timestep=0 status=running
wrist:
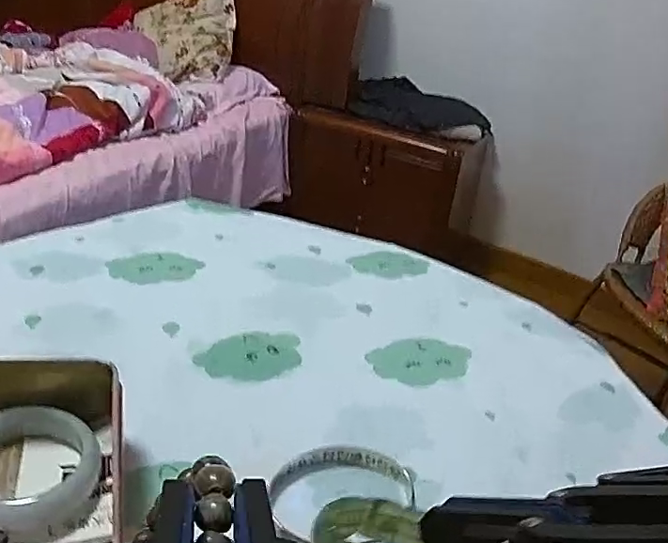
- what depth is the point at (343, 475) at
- 27cm
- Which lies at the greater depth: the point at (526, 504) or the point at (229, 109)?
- the point at (229, 109)
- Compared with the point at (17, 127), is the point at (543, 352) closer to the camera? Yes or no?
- yes
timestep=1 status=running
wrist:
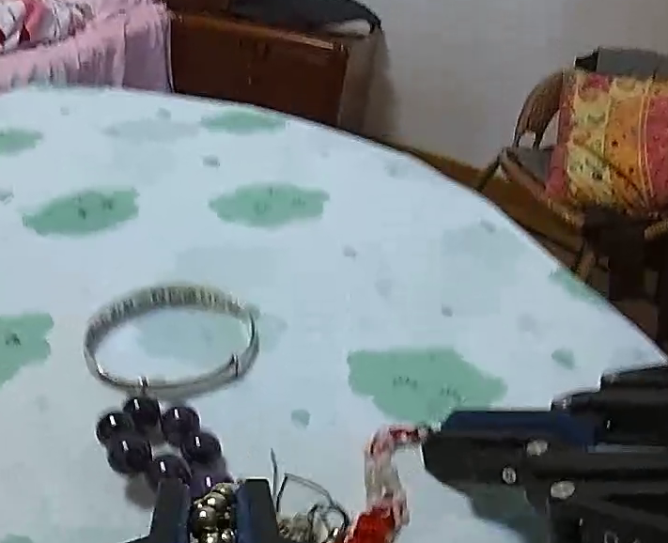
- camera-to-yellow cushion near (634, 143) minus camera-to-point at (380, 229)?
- 68cm
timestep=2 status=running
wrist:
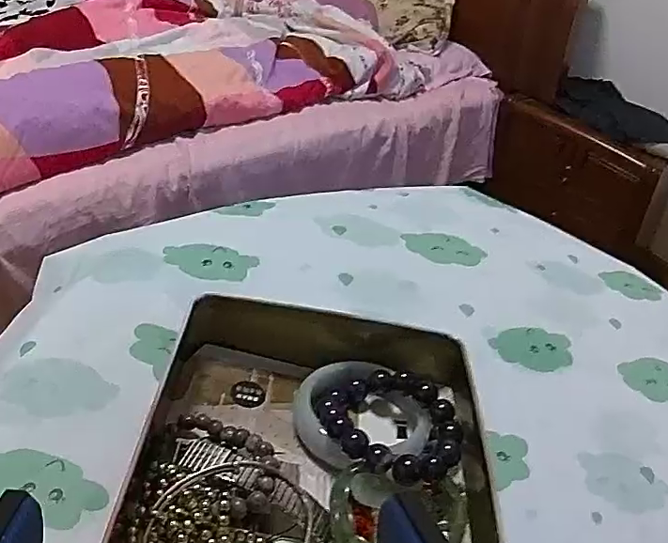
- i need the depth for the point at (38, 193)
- 77cm
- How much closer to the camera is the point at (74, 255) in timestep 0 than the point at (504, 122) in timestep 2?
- 128cm
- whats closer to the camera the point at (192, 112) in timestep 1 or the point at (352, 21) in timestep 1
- the point at (192, 112) in timestep 1
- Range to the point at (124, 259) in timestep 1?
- 27cm
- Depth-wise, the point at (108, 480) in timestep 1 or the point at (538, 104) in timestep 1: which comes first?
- the point at (108, 480) in timestep 1
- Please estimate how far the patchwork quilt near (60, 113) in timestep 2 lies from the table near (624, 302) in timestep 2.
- 81cm
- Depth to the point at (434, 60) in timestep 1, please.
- 181cm
